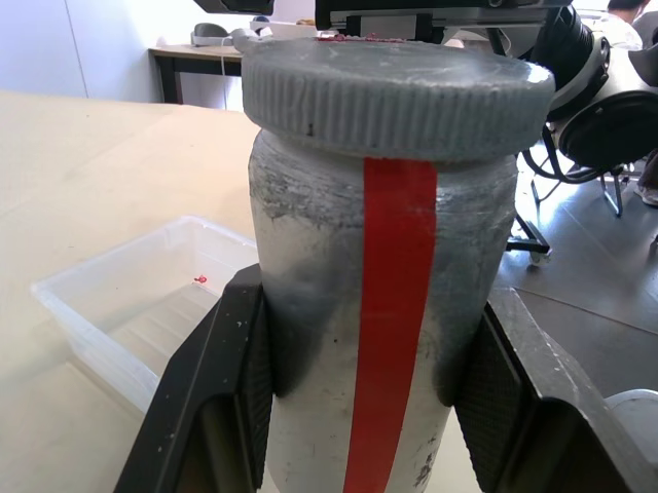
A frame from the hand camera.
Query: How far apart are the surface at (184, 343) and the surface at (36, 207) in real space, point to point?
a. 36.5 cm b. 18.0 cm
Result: a
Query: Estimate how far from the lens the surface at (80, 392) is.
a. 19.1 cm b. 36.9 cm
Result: a
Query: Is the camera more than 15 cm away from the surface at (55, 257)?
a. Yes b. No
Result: a
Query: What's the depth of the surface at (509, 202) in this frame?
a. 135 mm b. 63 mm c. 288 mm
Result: b
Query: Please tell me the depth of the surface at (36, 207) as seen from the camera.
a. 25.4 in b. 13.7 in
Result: b
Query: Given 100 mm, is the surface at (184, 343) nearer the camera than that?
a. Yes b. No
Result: a
